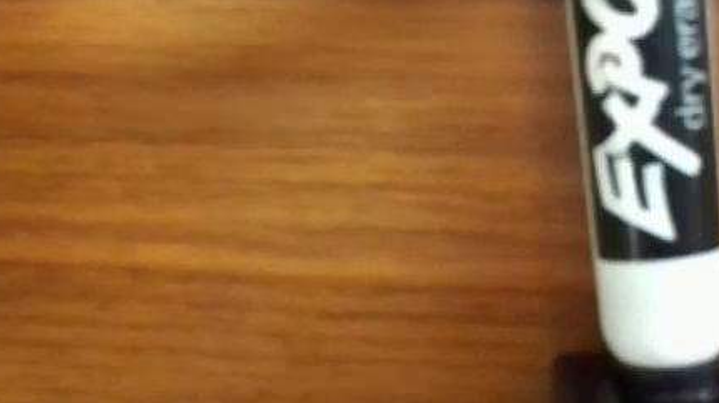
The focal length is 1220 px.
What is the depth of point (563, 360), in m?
0.171
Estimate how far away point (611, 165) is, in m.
0.154
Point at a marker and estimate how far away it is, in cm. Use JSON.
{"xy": [653, 227], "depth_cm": 15.5}
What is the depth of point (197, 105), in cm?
17.5
